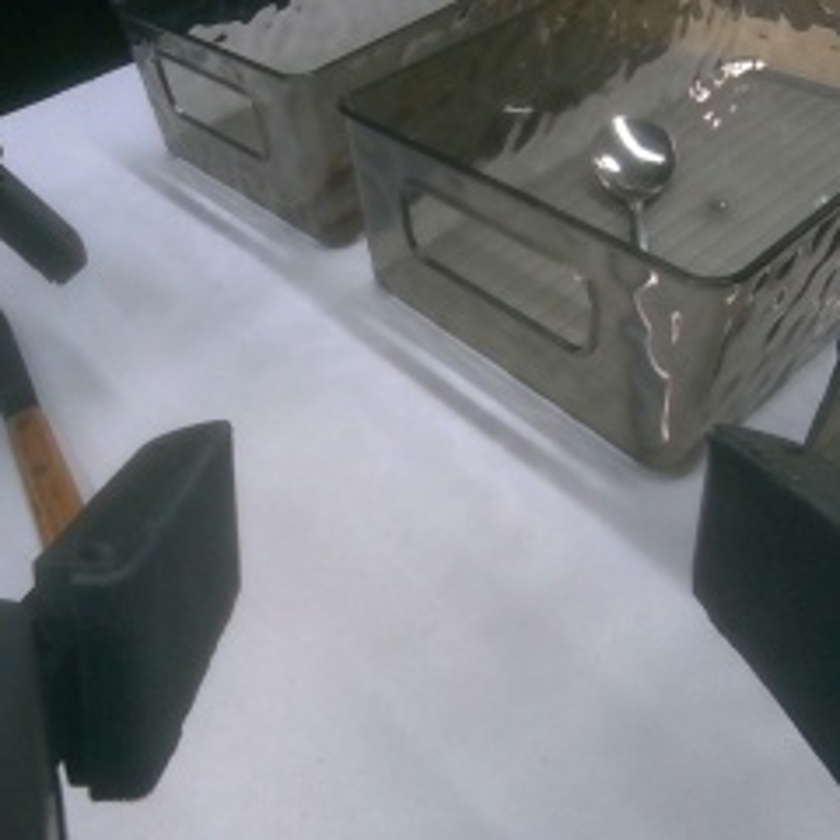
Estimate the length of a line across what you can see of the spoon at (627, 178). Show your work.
Physical span ~ 2.8 cm
Edges: (597, 168), (659, 190)
Span in the image = sqrt((659 - 597)**2 + (190 - 168)**2) = 66 px
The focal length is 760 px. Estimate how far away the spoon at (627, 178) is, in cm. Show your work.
Depth = focal length * physical span / span in the image = 760 * 2.8 / 66 = 32.2 cm
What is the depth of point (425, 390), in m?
0.271
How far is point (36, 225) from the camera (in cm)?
26.3
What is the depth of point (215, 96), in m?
0.330
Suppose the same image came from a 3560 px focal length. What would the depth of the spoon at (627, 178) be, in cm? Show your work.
Depth = focal length * physical span / span in the image = 3560 * 2.8 / 66 = 151.0 cm
